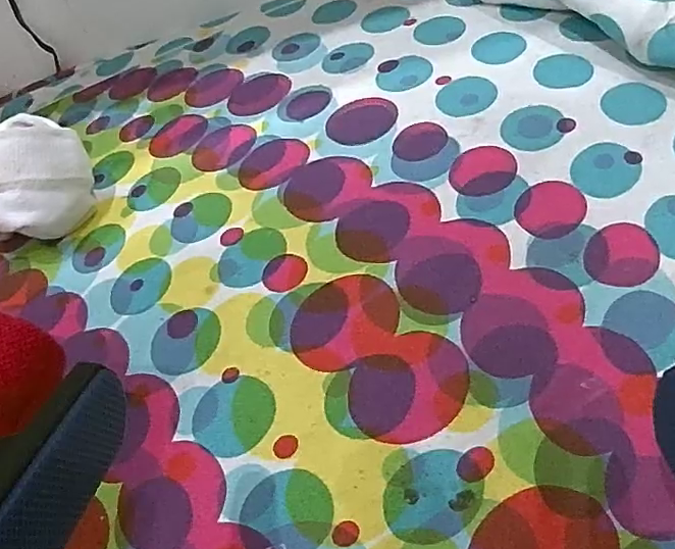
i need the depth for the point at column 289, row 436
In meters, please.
approximately 0.161 meters
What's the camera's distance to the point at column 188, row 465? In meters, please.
approximately 0.163 meters
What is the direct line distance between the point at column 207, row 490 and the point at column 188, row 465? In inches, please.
approximately 0.4 inches
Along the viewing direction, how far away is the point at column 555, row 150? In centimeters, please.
approximately 19.8 centimeters
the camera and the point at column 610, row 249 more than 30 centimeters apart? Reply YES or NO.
NO
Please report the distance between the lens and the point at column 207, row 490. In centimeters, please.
approximately 15.6 centimeters
